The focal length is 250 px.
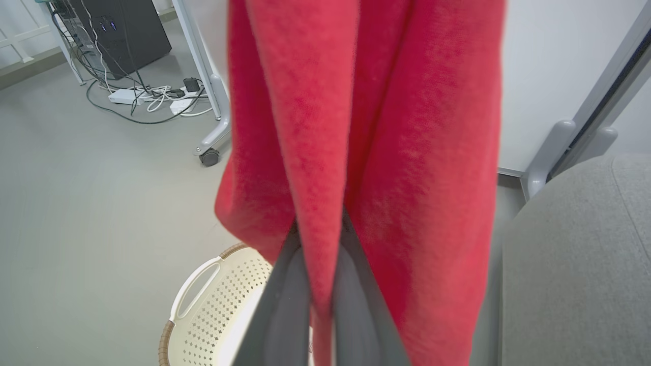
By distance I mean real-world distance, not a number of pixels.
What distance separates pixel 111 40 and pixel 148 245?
1.483 meters

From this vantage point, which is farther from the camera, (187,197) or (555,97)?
(187,197)

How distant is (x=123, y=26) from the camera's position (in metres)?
1.436

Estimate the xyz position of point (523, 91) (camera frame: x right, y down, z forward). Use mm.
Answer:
(430, -193, 511)

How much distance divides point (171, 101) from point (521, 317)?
1.485 m

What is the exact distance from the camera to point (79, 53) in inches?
58.04

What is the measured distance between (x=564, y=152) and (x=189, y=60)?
2.065 meters

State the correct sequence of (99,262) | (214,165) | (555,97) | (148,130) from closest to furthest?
1. (555,97)
2. (99,262)
3. (214,165)
4. (148,130)

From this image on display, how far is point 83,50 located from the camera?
1.447 meters

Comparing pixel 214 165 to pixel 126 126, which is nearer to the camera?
pixel 214 165

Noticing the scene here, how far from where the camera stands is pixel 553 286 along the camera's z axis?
277 millimetres

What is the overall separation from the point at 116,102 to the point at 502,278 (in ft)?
5.698

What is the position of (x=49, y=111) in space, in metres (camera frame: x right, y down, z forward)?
(-1.516, -0.393, 1.299)

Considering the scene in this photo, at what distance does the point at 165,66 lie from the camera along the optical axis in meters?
1.698

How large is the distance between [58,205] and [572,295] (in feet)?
4.094

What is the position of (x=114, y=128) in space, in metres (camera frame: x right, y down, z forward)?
(-0.932, -0.239, 1.088)

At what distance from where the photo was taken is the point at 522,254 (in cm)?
37.1

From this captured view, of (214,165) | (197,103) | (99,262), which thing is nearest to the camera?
(99,262)

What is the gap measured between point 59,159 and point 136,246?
699 mm

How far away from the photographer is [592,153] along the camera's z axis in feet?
1.721

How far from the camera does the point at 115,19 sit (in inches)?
54.79

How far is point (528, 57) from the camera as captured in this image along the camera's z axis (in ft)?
1.533

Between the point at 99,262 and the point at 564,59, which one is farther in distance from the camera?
the point at 99,262
